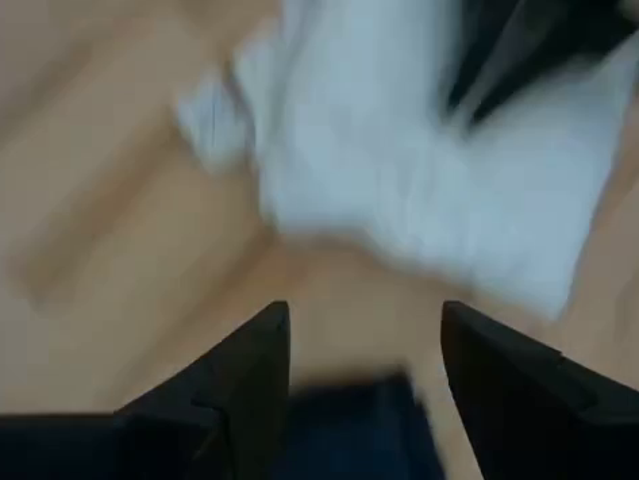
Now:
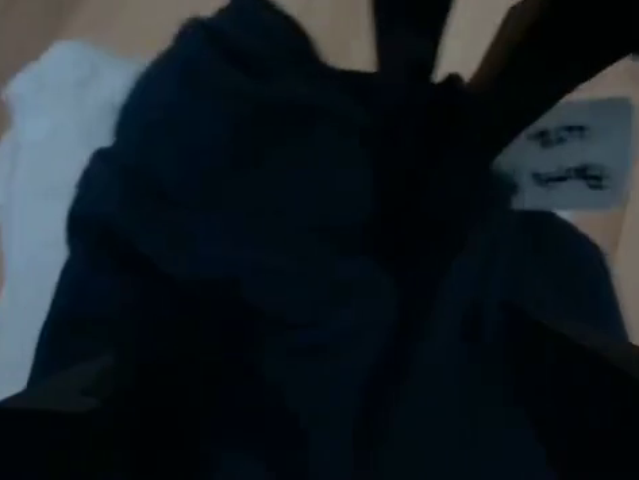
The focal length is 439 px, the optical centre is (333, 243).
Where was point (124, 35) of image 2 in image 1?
out of view
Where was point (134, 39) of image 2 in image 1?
out of view
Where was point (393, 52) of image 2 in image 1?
moved
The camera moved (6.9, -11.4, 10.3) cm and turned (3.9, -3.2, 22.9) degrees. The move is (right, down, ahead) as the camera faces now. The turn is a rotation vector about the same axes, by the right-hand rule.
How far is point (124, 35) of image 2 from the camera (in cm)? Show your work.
In image 1: out of view, so can't triangulate
Depth by eye ≈ 20.5 cm
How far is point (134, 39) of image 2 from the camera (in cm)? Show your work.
In image 1: out of view, so can't triangulate
Depth by eye ≈ 20.5 cm
